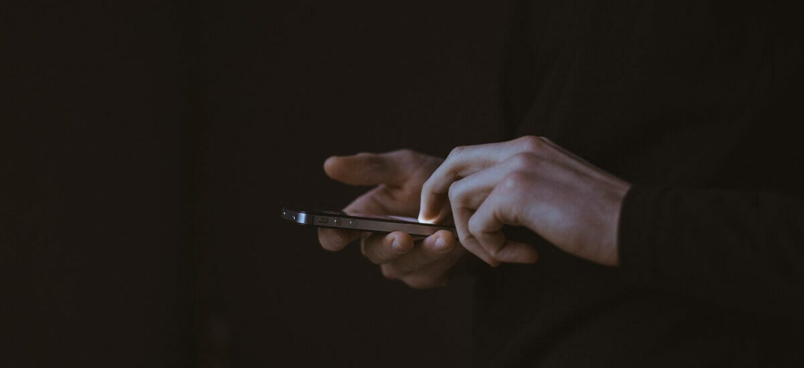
### From the camera, how far is the smartphone in centimetres?
43.9

